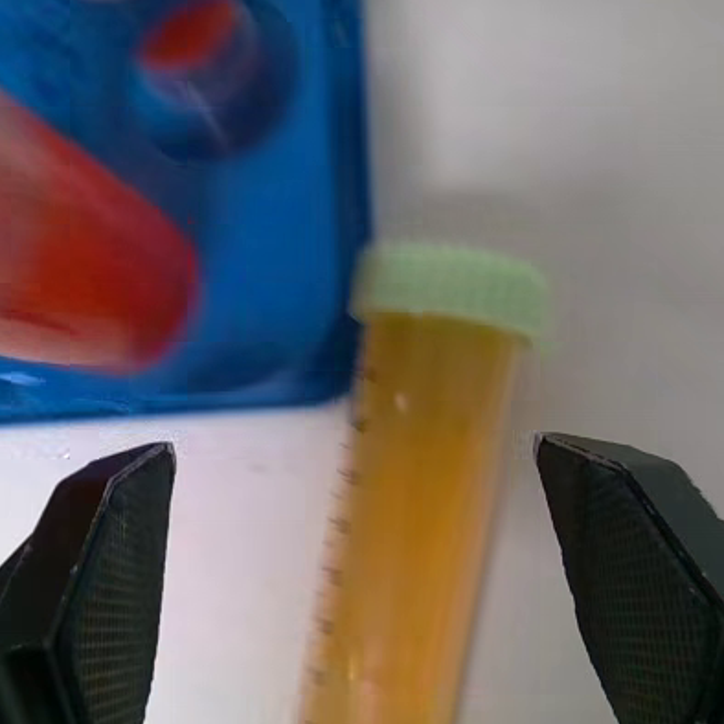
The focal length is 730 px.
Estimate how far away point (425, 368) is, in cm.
12.0
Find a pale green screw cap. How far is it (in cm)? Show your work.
Location: (495, 291)
Opposite edges: (356, 276), (547, 300)
Span in pixels = √((547 - 356)² + (300 - 276)²) = 193 px
Actual span ≈ 3.4 cm
Depth = focal length × actual span / span in pixels = 730 × 3.4 / 193 = 12.9 cm
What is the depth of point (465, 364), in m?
0.119
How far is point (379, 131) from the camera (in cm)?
14.9
